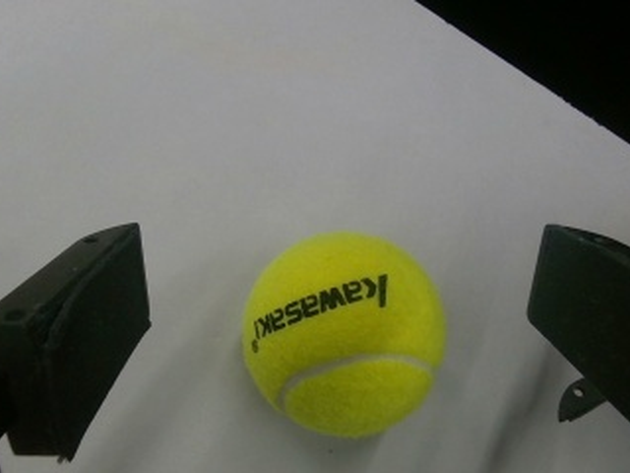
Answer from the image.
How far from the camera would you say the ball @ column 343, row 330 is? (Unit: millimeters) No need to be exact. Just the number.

114

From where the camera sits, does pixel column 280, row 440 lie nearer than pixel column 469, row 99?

Yes

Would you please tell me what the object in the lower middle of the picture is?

A tennis ball

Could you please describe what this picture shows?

A yellow-green tennis ball with "kawasaki" printed on it rests on a pale surface between two dark gripper fingers.

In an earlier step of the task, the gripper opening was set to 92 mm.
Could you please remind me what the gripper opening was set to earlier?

The gripper opening was set to 92 mm.

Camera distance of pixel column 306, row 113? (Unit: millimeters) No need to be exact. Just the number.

224

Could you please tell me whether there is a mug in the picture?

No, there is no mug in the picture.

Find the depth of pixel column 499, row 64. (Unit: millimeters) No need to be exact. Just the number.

290

